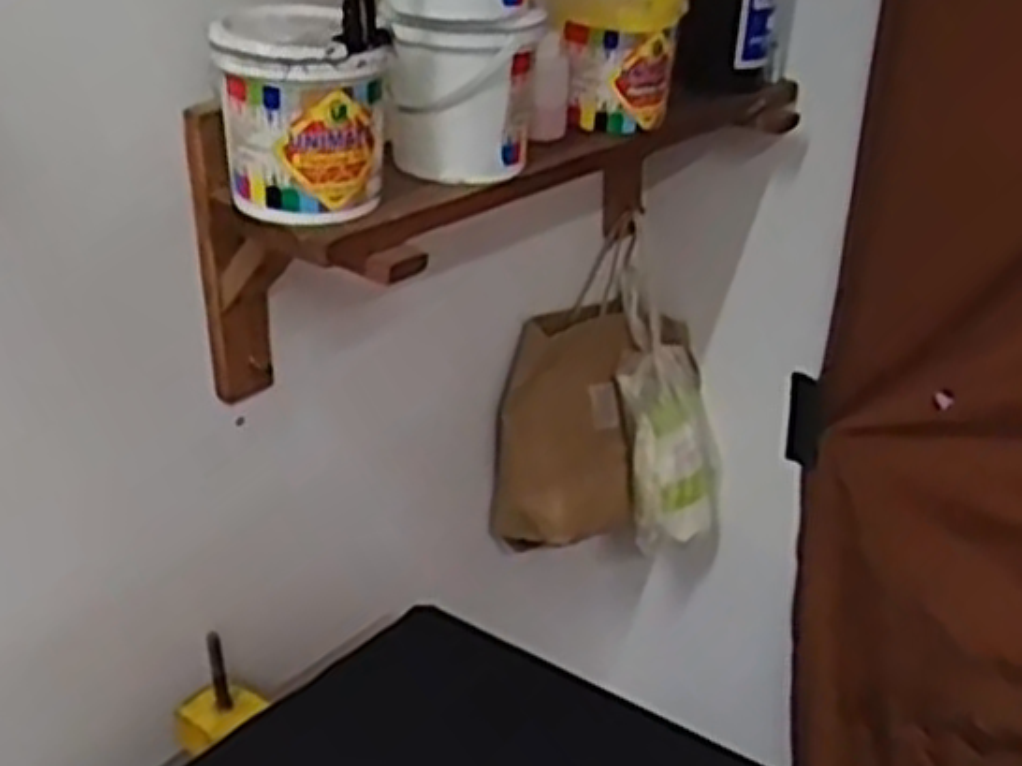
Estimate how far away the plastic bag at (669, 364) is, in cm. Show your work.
Opposite edges: (637, 217), (680, 543)
True size ≈ 38.1 cm
Size in pixels = √((680 − 637)² + (543 − 217)²) = 329 px
Focal length ≈ 1270 px
Distance from the camera = focal length × true size ÷ size in pixels = 1270 × 38.1 ÷ 329 = 147.1 cm
